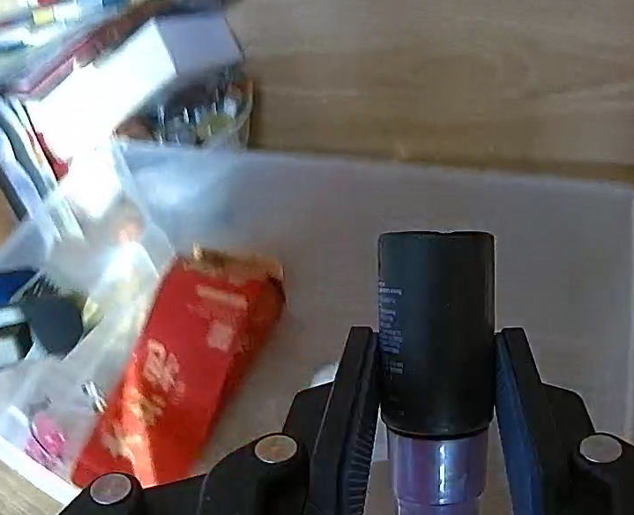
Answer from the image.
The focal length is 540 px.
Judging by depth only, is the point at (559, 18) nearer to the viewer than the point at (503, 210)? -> no
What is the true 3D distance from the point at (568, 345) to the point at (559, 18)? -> 16.9 centimetres
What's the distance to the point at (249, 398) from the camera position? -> 23.0 centimetres
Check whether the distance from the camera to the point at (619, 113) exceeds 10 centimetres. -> yes
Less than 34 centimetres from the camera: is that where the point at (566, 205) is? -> yes
